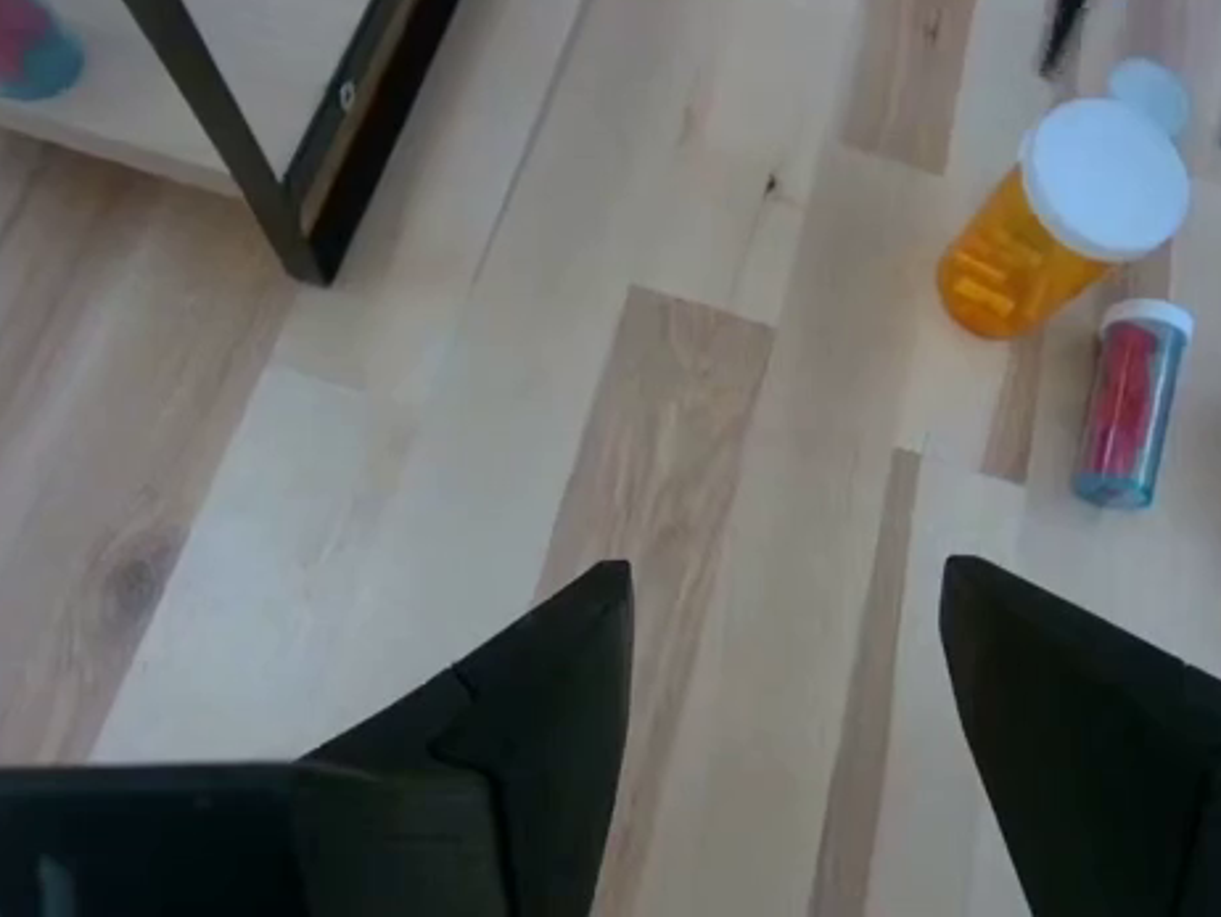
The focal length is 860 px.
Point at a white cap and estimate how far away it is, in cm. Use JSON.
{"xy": [1098, 154], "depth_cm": 22.3}
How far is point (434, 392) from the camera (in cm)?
23.9
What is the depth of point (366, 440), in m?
0.231
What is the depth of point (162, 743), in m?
0.203
